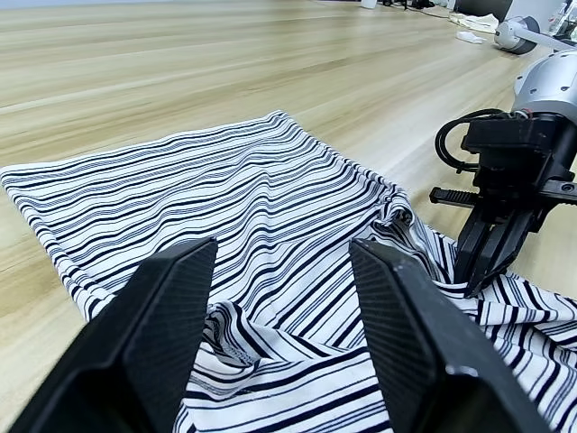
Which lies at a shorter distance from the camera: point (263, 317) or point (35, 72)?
Point (263, 317).

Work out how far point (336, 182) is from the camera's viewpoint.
0.30 m.

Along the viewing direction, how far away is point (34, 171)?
0.24 m.

